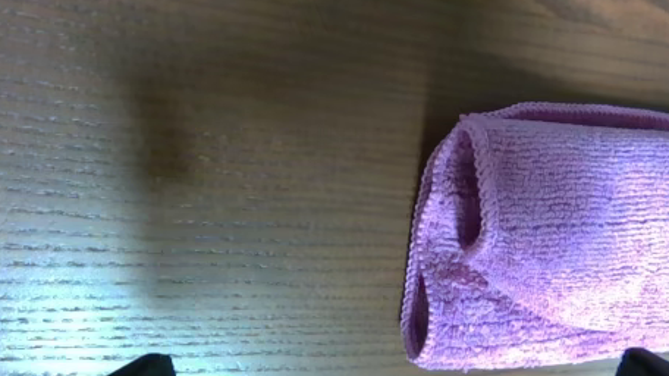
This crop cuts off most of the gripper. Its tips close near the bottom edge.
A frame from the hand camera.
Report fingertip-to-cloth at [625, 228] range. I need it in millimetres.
95 mm.
